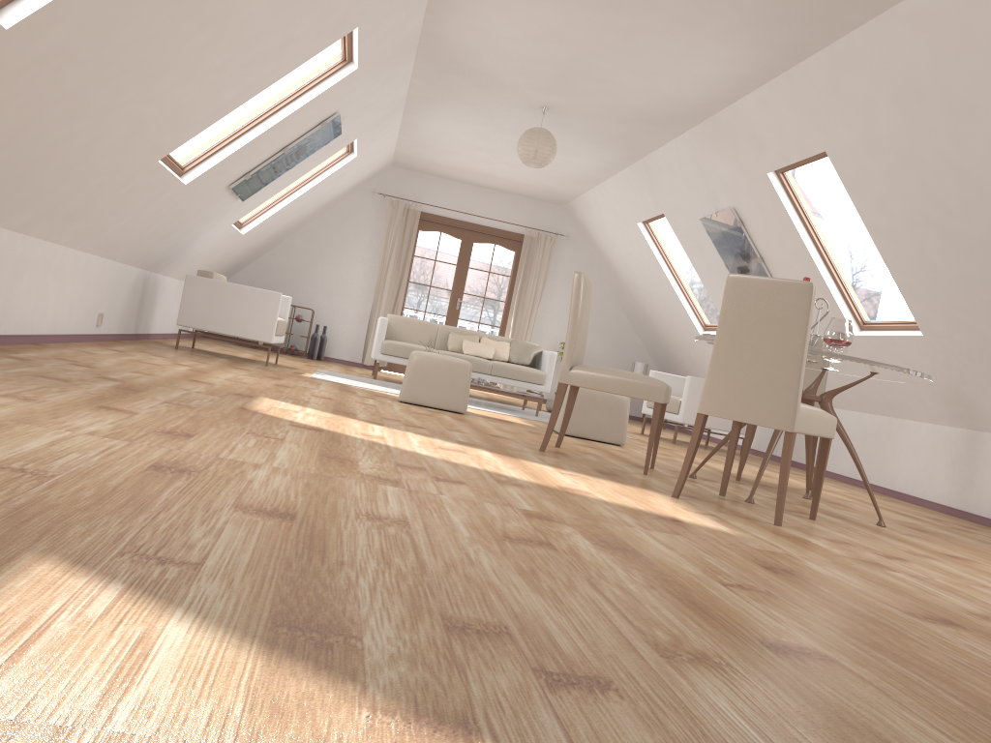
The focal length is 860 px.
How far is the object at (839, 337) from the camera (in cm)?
412.9
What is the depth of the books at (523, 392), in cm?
802.4
